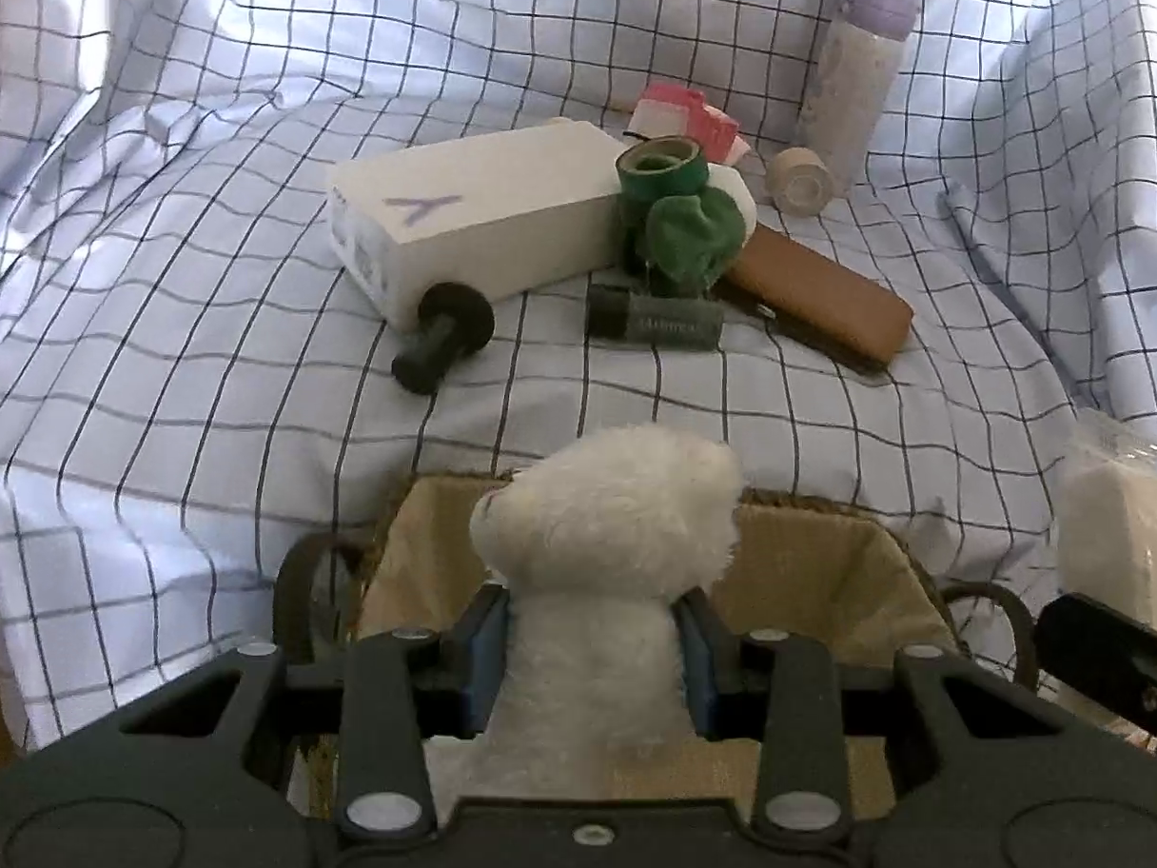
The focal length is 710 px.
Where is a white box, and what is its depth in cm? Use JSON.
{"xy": [502, 213], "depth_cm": 32.7}
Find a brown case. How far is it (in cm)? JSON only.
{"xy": [825, 304], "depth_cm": 38.2}
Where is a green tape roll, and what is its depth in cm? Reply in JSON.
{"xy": [661, 166], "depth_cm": 34.6}
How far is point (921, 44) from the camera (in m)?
0.487
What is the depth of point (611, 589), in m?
0.132
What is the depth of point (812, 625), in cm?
32.8
